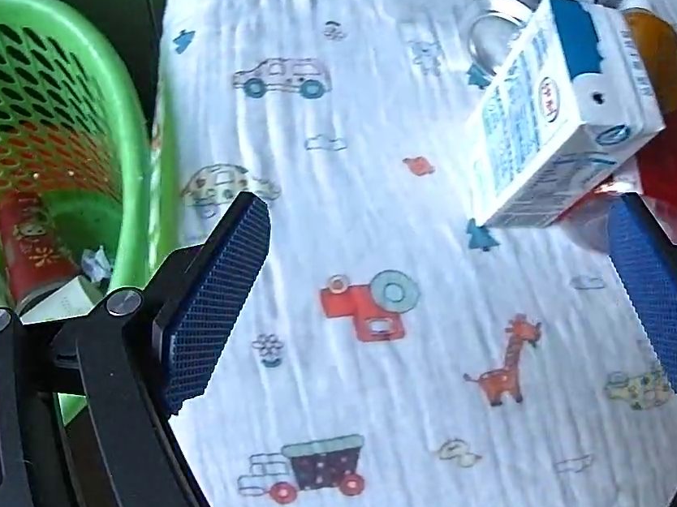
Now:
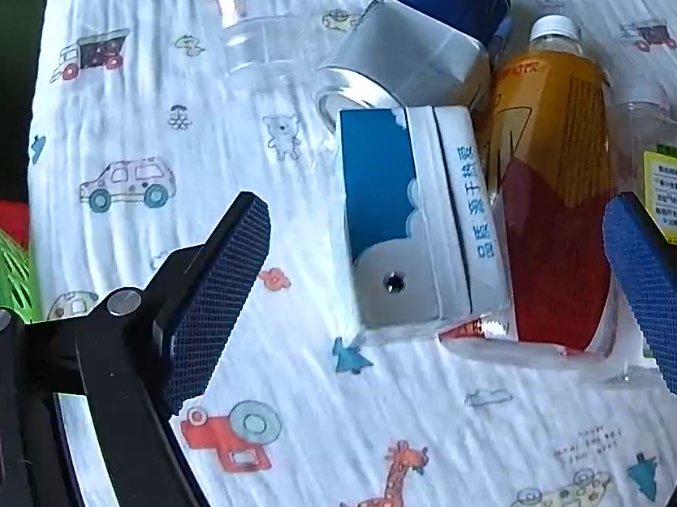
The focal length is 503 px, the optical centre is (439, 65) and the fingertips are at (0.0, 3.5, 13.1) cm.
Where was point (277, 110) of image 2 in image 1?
[419, 37]
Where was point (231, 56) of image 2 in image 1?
out of view
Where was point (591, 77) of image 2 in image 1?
[672, 35]
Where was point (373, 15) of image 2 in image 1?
out of view
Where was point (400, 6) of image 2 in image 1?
out of view
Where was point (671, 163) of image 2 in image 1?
out of view
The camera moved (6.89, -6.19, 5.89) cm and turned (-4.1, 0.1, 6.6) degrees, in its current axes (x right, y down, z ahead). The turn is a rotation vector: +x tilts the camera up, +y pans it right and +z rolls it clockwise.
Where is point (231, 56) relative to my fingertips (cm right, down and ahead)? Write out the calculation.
Same point in image 1: out of view, so can't triangulate
Estimated depth: about 26.5 cm
Right of the camera: about -11.6 cm
Down from the camera: about -0.5 cm
Offset = (right, down, depth) - fingertips = (-11.6, -0.5, 26.5) - (0.0, 3.5, 13.1) = (-11.6, -4.0, 13.4) cm
Between the fingers? no
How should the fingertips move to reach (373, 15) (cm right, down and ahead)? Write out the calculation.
Same point in image 1: out of view, so can't triangulate
Estimated depth: about 23.8 cm
Right of the camera = (x - centre x) * depth / focal length = (373 - 439) * 23.8 / 503 = -3.1 cm
Down from the camera = (y - centre y) * depth / focal length = (15 - 65) * 23.8 / 503 = -2.4 cm
Offset = (right, down, depth) - fingertips = (-3.1, -2.4, 23.8) - (0.0, 3.5, 13.1) = (-3.1, -5.9, 10.7) cm
Between the fingers? no
